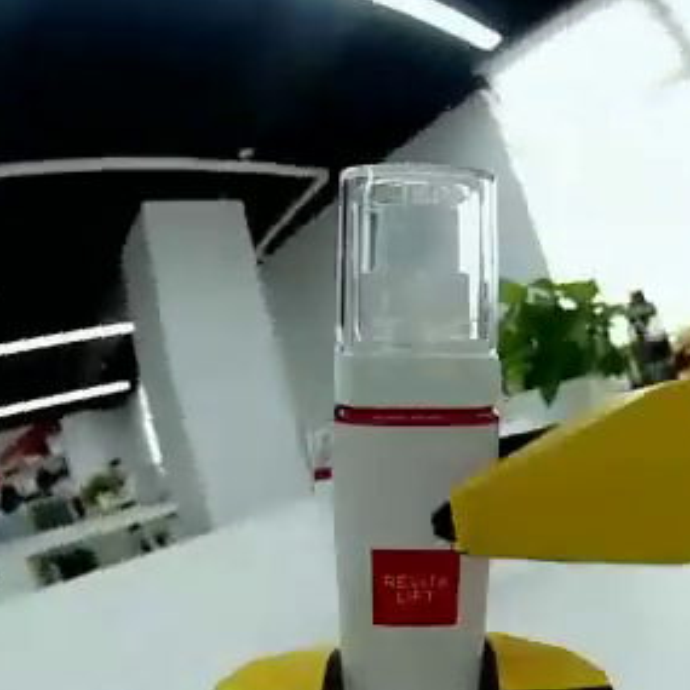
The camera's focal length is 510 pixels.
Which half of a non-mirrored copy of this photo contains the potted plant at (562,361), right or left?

Right

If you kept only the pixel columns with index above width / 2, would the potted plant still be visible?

Yes

